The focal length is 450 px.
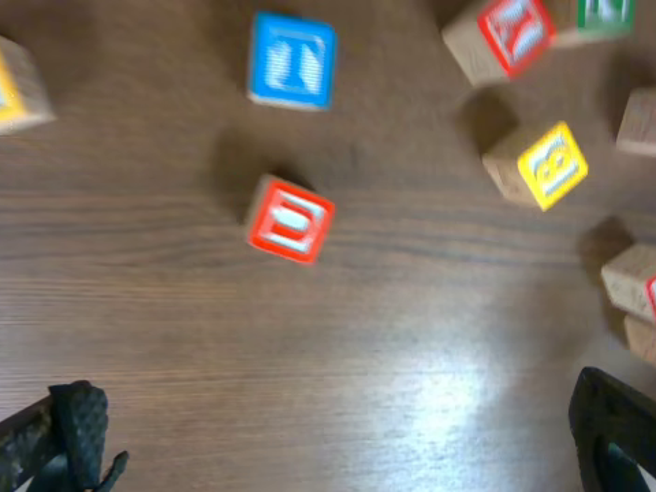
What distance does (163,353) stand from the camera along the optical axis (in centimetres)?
22.5

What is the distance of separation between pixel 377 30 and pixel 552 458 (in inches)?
11.71

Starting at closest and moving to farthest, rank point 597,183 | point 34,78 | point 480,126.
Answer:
point 34,78, point 480,126, point 597,183

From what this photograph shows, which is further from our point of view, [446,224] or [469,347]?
[469,347]

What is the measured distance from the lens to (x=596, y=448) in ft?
0.280

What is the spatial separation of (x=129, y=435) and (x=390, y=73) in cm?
22.9

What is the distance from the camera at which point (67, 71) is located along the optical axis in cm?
18.6

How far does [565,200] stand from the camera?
0.844 feet

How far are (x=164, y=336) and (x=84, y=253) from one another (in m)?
0.056

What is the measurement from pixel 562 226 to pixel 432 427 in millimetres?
145

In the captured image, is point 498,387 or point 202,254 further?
point 498,387

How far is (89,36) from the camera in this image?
18.5 centimetres

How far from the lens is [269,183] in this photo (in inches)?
7.51

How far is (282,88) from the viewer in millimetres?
178

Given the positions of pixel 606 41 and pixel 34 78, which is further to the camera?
pixel 606 41

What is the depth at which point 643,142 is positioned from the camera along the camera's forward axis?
0.786 feet

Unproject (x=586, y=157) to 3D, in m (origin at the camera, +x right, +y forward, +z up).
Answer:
(0.148, 0.254, 0.051)

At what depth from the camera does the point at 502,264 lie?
0.846 ft

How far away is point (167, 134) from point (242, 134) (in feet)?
0.111

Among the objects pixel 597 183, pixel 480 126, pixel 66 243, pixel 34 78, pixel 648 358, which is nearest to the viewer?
pixel 34 78

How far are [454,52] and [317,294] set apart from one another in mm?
140

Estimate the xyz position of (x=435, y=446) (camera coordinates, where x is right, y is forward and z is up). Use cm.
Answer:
(6.8, 27.9, -12.6)

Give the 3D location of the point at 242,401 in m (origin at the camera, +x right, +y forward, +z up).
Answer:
(-0.047, 0.242, -0.085)
